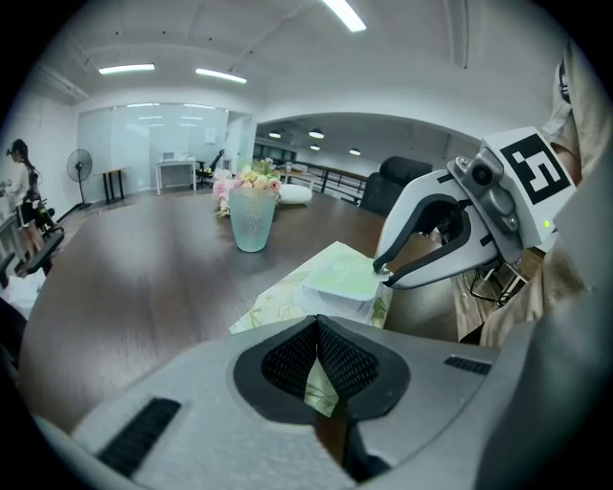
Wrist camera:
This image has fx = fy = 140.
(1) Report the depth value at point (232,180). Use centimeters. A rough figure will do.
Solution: About 34 centimeters
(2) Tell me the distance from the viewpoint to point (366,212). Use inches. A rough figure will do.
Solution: About 31 inches
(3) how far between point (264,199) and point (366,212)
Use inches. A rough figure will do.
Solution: About 28 inches
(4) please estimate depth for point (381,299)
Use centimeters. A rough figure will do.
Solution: About 13 centimeters
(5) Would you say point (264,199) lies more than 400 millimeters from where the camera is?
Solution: No
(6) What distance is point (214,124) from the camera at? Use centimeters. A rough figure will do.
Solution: About 310 centimeters
